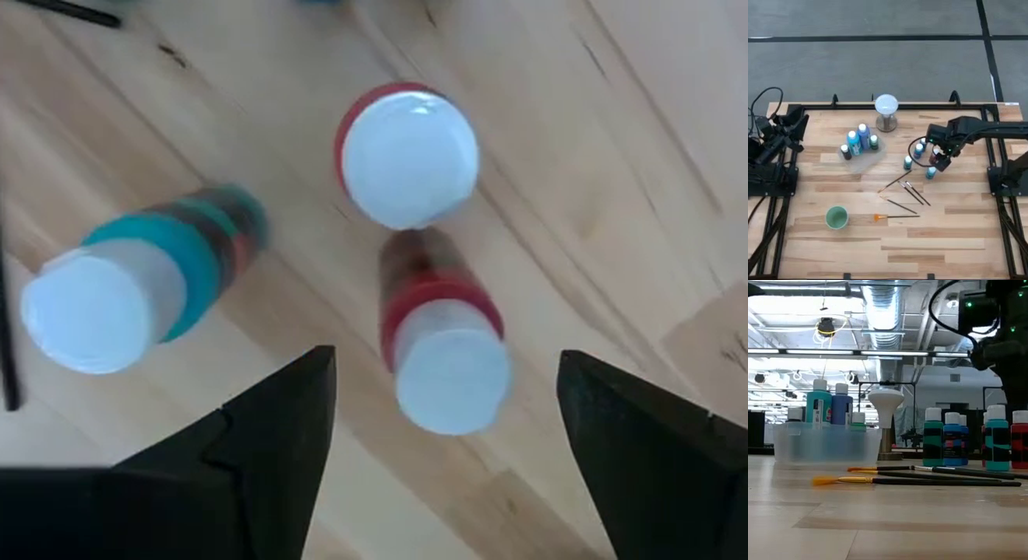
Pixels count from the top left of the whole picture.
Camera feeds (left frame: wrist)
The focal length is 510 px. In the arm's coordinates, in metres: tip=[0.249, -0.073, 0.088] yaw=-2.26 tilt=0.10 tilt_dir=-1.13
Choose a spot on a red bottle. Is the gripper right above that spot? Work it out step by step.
Red bottle: pixel (445, 356)
Where the gripper would land: (451, 364)
Gap right in the picture ≈ -0.002 m
Gap up in the picture ≈ 0.002 m
Picture right, in the arm's axes = (cos(yaw), sin(yaw)) = (cos(-2.26), sin(-2.26)) = (-0.636, -0.772)
Picture up, in the arm's axes = (-sin(yaw), cos(yaw)) = (0.772, -0.636)
Move = gap right × picture right + gap up × picture up = -0.002 × (-0.636, -0.772) + 0.002 × (0.772, -0.636) = (0.003, 0.000) m
Target = tip + move = (0.249, -0.073) + (0.003, 0.000) = (0.252, -0.073) m
Distance to move = √(0.003² + 0.000²) = 0.003 m
Lined up (within 0.02 m)? 0.003 < 0.02, so yes
